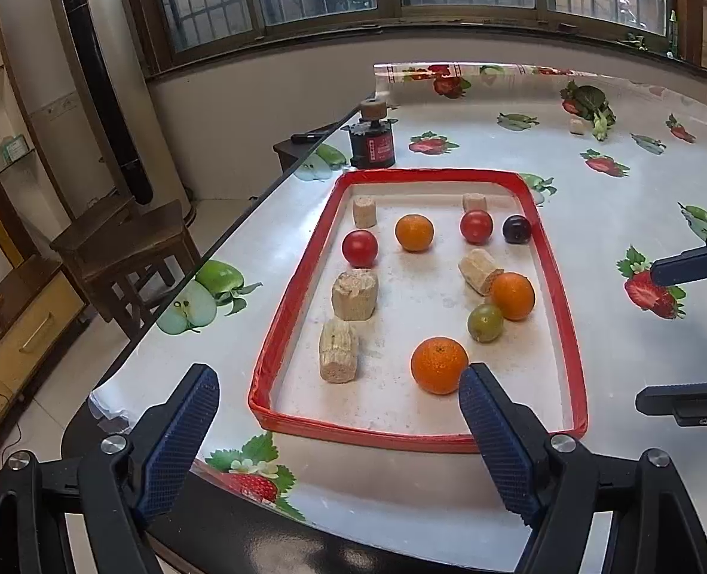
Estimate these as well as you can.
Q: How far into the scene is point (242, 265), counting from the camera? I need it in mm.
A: 342mm
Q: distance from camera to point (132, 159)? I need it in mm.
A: 1541mm
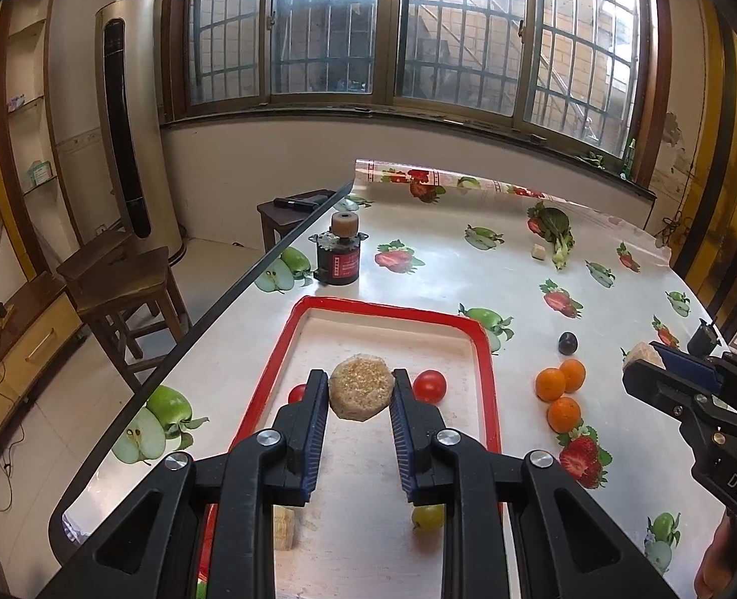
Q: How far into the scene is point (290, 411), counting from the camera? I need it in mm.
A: 92mm
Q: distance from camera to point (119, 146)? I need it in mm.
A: 1094mm
